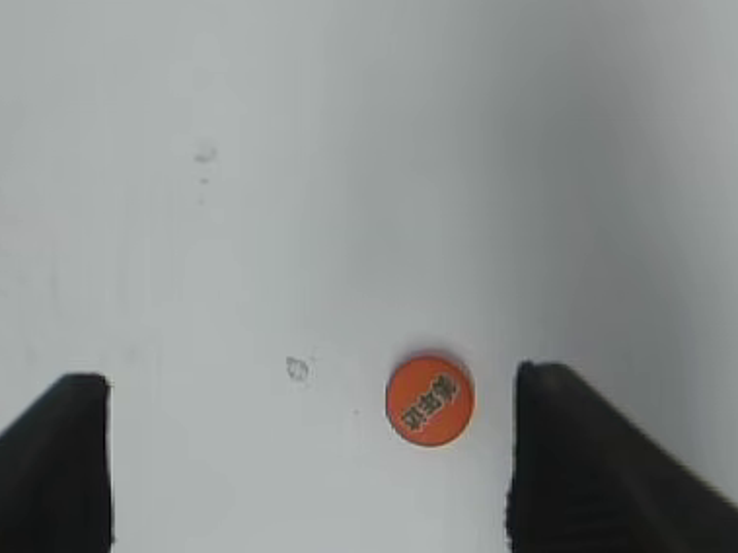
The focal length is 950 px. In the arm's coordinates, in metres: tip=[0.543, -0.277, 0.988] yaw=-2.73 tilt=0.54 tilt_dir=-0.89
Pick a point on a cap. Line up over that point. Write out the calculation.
Cap: pixel (429, 402)
Spot straight below the gripper: (396, 372)
Gap right in the picture ≈ 0.010 m
Gap up in the picture ≈ -0.009 m
Picture right, in the arm's axes = (cos(yaw), sin(yaw)) = (cos(-2.73), sin(-2.73)) = (-0.916, -0.400)
Picture up, in the arm's axes = (-sin(yaw), cos(yaw)) = (0.400, -0.916)
Move = gap right · picture right + gap up · picture up = 0.010 · (-0.916, -0.400) + (-0.009) · (0.400, -0.916) = (-0.013, 0.004) m
New position = tip + move = (0.543, -0.277) + (-0.013, 0.004) = (0.530, -0.273) m
Length of the move = √((-0.013)² + 0.004²) = 0.014 m
Already lined up (within 0.02 m)? 0.014 < 0.02, so yes
